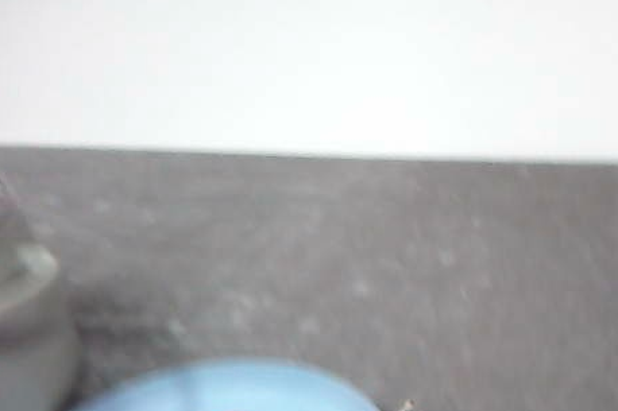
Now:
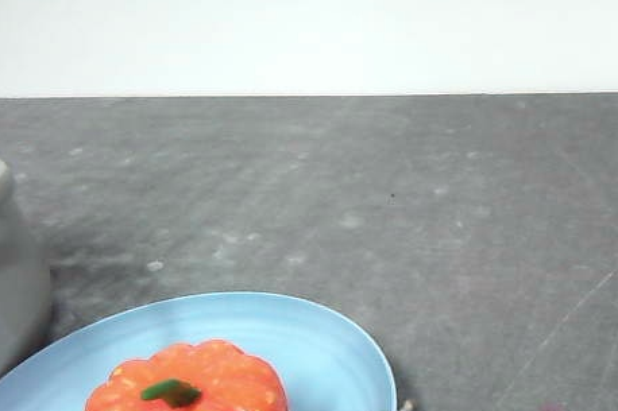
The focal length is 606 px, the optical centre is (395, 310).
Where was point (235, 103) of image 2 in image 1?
[253, 161]
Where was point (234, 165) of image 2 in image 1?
[251, 226]
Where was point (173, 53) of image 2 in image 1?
[196, 112]
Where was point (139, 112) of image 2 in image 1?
[162, 168]
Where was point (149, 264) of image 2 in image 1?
[170, 327]
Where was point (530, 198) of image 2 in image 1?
[531, 270]
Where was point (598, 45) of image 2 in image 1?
[598, 118]
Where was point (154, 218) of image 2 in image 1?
[176, 279]
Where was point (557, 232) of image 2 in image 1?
[556, 306]
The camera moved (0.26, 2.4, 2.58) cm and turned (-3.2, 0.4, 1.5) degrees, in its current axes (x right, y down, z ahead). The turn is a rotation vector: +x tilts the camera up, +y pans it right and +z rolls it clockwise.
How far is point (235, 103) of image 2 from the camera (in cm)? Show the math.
Match in image 1: (253, 161)
Lens distortion: small
Corrected for the turn = (253, 161) rotated by (3.2, -0.4, -1.5) degrees = (242, 128)
Shift in y = 128 − 103 = 25 px
Pixels from centre = 128 − 310 = -182 px
Depth = (focal length × move down − pixels from centre × move ahead) / shift = (606 × 2.4 − (-182) × 2.58) / 25 = (1454.4 − (-469.56)) / 25 = 1923.96 / 25 = 77.0 cm
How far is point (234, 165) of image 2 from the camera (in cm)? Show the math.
Match in image 1: (251, 226)
Lens distortion: small
Corrected for the turn = (251, 226) rotated by (3.2, -0.4, -1.5) degrees = (243, 195)
Shift in y = 195 − 165 = 30 px
Pixels from centre = 195 − 310 = -115 px
Depth = (focal length × move down − pixels from centre × move ahead) / shift = (606 × 2.4 − (-115) × 2.58) / 30 = (1454.4 − (-296.7)) / 30 = 1751.1 / 30 = 58.4 cm
